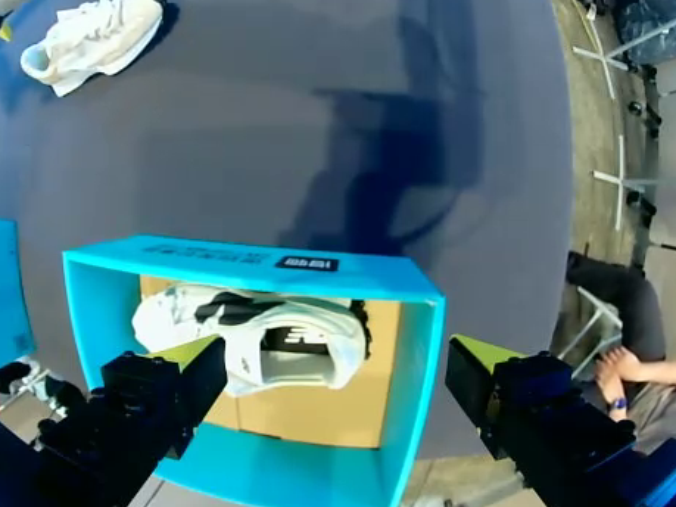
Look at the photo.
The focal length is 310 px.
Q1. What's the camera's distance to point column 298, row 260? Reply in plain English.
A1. 30.5 centimetres from the camera.

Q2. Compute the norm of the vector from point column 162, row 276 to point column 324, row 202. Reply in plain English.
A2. About 19.5 centimetres, straight-line.

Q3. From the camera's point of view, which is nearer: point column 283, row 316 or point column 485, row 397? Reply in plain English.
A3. Point column 485, row 397 is closer to the camera.

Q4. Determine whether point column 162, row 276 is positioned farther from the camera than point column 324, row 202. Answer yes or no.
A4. No

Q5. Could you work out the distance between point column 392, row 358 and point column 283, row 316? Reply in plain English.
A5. Straight line: 16.9 centimetres.

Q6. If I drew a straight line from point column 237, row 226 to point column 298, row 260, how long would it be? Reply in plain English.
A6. That's roughly 10.7 centimetres.

